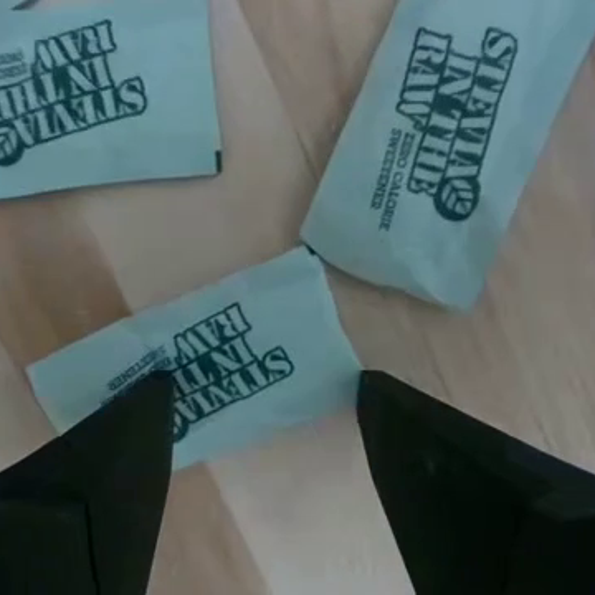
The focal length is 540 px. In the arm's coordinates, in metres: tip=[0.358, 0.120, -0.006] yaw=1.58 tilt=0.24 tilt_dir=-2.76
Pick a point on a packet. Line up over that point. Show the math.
Packet: at (220, 372)
Where the gripper would land: (273, 394)
Gap right in the image ≈ -0.011 m
Gap up in the image ≈ 0.004 m
Image right, in the arm's axes = (cos(yaw), sin(yaw)) = (cos(1.58), sin(1.58)) = (-0.009, 1.000)
Image up, in the arm's axes = (-sin(yaw), cos(yaw)) = (-1.000, -0.009)
Move = gap right * image right + gap up * image up = -0.011 * (-0.009, 1.000) + 0.004 * (-1.000, -0.009) = (-0.004, -0.011) m
Goal = tip + move = (0.358, 0.120) + (-0.004, -0.011) = (0.354, 0.109) m
Length of the move = sqrt((-0.004)^2 + (-0.011)^2) = 0.012 m
Lined up before moving (within 0.02 m)? 0.012 < 0.02, so yes
